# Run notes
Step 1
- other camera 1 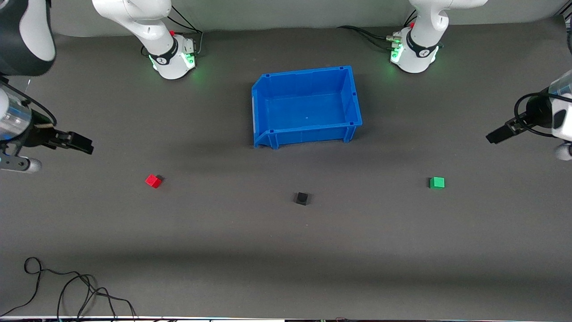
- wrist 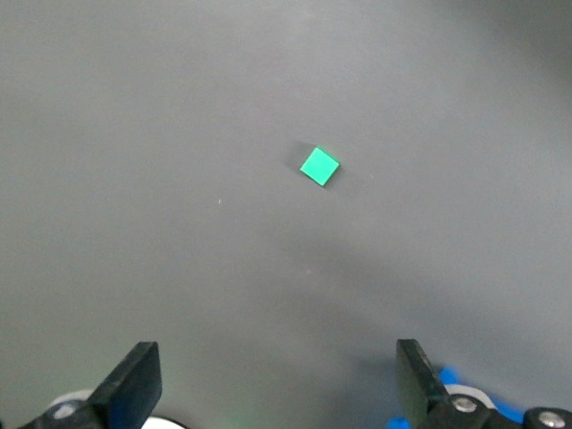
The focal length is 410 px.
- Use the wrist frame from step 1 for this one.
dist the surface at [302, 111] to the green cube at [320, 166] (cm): 7.7
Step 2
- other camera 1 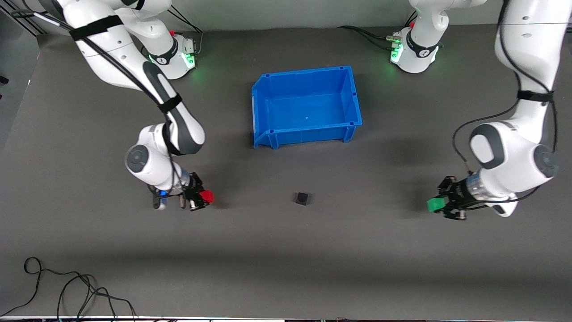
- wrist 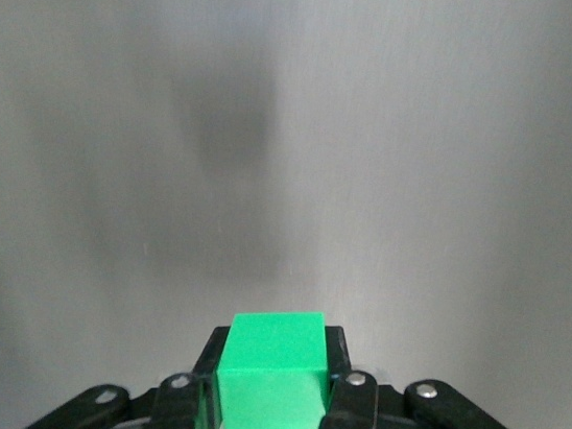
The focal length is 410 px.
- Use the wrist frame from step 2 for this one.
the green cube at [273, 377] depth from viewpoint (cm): 12.2
